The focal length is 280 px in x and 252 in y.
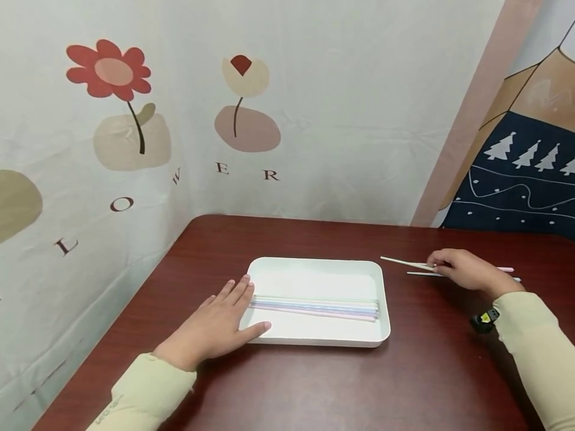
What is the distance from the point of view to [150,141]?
57.1 cm

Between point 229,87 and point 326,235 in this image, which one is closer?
point 229,87

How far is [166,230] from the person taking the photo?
67.4cm

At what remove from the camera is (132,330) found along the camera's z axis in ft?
1.825

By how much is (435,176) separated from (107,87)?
63.7 centimetres

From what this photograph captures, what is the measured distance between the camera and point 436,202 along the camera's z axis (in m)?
0.640

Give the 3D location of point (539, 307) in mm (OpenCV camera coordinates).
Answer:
(368, 151, 362)

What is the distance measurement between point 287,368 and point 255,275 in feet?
0.646

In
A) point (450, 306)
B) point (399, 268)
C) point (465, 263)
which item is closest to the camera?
point (465, 263)

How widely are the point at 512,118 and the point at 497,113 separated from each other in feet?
0.109

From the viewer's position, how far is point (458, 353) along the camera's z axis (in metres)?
0.441

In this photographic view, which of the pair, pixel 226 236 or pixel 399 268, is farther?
pixel 226 236

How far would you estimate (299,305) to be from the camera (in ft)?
1.769

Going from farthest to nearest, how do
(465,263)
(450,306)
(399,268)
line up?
(399,268)
(450,306)
(465,263)

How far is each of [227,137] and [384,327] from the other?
535mm

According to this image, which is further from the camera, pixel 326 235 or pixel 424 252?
pixel 326 235

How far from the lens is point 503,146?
53.1 centimetres

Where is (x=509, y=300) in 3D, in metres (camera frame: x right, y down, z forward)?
(0.337, 0.145, 0.383)

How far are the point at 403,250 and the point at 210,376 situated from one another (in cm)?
47.2

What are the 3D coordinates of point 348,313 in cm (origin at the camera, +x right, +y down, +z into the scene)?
(11.5, 20.4, 51.7)

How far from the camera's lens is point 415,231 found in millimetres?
697

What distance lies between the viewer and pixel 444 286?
1.833ft

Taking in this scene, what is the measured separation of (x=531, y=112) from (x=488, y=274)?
36.1 centimetres
